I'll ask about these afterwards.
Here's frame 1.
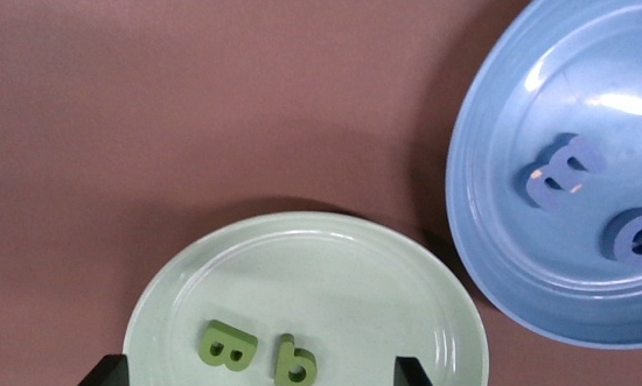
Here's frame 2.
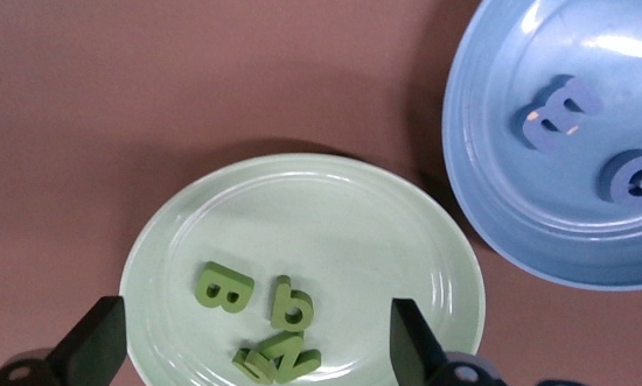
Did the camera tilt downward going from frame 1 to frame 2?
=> yes
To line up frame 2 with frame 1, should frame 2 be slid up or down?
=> down
